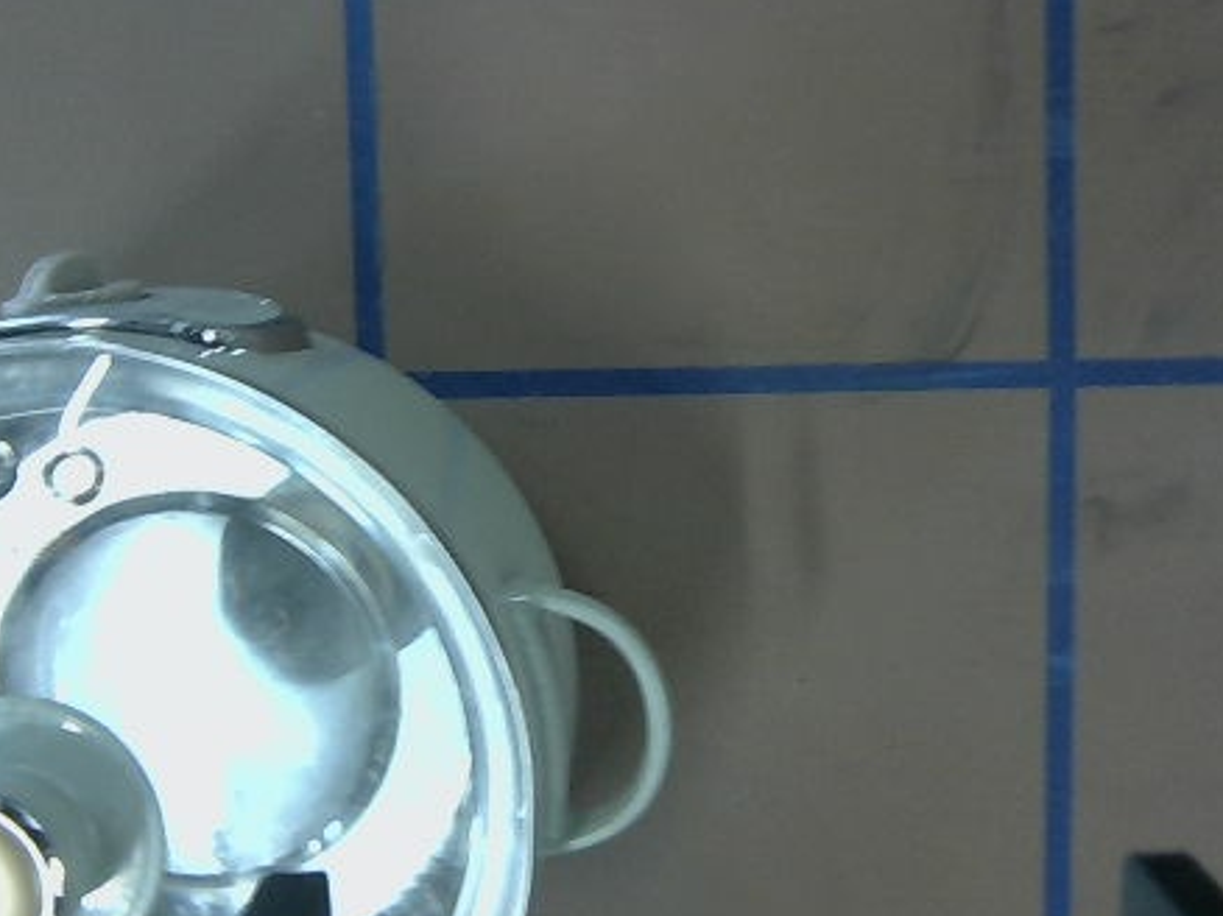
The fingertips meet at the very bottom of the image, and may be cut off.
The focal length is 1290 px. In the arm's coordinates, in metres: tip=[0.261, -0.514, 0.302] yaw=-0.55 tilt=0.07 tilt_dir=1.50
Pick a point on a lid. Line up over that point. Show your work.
Lid: pixel (65, 537)
Going straight down, the gripper lands at: (684, 544)
Offset right in the picture ≈ -0.192 m
Offset up in the picture ≈ 0.014 m
Picture right, in the arm's axes = (cos(yaw), sin(yaw)) = (cos(-0.55), sin(-0.55)) = (0.853, -0.523)
Picture up, in the arm's axes = (-sin(yaw), cos(yaw)) = (0.523, 0.853)
Move = offset right * picture right + offset up * picture up = -0.192 * (0.853, -0.523) + 0.014 * (0.523, 0.853) = (-0.156, 0.112) m
New position = tip + move = (0.261, -0.514) + (-0.156, 0.112) = (0.105, -0.402) m
Length of the move = sqrt((-0.156)^2 + 0.112^2) = 0.192 m
Lined up to begin with (within 0.02 m)? 0.192 >= 0.02, so no
